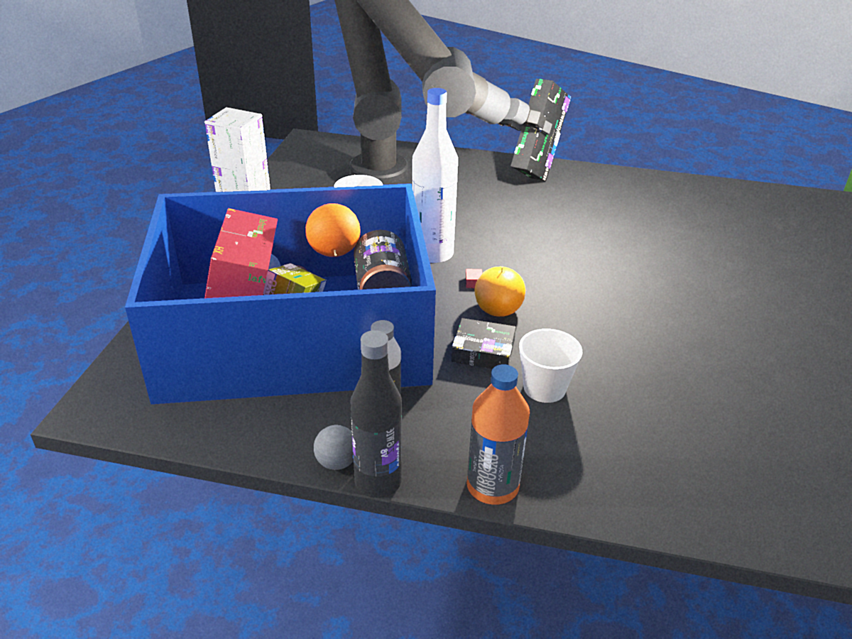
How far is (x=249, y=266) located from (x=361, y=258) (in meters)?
0.176

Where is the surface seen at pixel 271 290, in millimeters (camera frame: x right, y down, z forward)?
(-222, -41, 1130)

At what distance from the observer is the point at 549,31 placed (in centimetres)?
445.8

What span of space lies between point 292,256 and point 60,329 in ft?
4.400

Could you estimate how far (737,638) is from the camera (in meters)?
1.593

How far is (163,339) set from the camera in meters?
1.039

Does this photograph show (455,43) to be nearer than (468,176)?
No

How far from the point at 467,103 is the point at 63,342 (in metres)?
1.517

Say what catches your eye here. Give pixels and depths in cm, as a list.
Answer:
- bottle [436, 180]: 130.6 cm

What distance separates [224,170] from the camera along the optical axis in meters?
1.413

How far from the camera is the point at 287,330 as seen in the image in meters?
1.055

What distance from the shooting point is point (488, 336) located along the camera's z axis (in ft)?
3.916

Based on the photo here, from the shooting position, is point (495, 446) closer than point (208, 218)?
Yes

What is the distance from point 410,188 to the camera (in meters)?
1.268

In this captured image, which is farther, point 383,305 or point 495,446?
point 383,305

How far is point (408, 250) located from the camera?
1.293 m

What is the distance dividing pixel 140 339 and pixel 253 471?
23.0 centimetres

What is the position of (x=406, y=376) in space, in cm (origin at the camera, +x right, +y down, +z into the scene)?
(-2.8, 8.2, 113.2)
